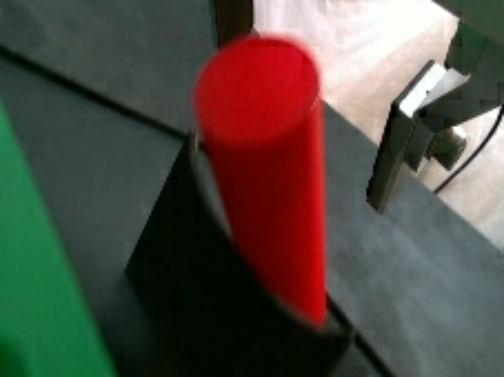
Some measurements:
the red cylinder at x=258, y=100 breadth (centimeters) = 4.3
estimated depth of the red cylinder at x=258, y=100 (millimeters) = 127
